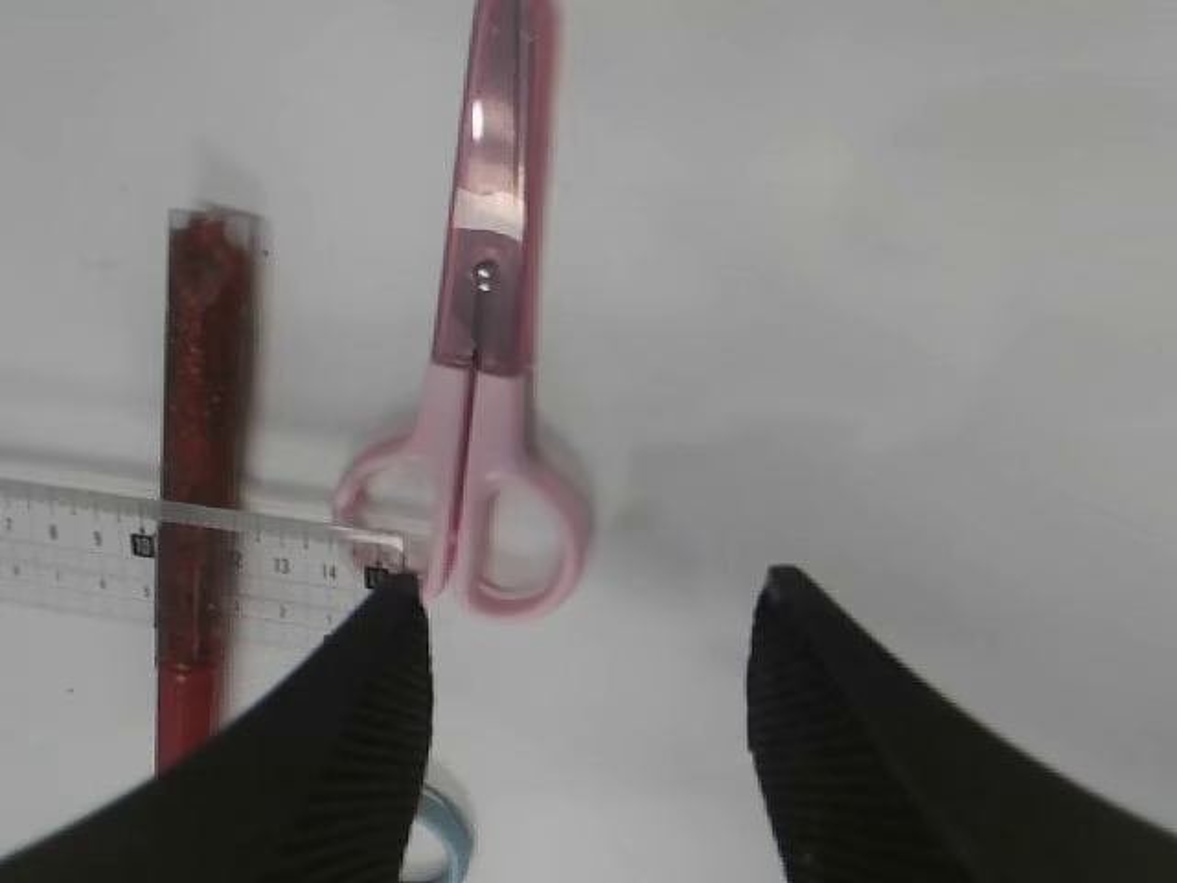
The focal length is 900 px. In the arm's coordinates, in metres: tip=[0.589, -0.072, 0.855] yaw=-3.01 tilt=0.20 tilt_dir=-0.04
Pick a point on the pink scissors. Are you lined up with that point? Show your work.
Pink scissors: pixel (468, 440)
Spot straight below the gripper: (639, 417)
Offset right in the image ≈ -0.034 m
Offset up in the image ≈ -0.007 m
Image right, in the arm's axes = (cos(yaw), sin(yaw)) = (cos(-3.01), sin(-3.01)) = (-0.991, -0.131)
Image up, in the arm's axes = (-sin(yaw), cos(yaw)) = (0.131, -0.991)
Move = offset right × image right + offset up × image up = -0.034 × (-0.991, -0.131) + (-0.007) × (0.131, -0.991) = (0.033, 0.011) m
Target = tip + move = (0.589, -0.072) + (0.033, 0.011) = (0.622, -0.061) m
Length of the move = √(0.033² + 0.011²) = 0.035 m
Lined up (within 0.02 m)? 0.035 ≥ 0.02, so no
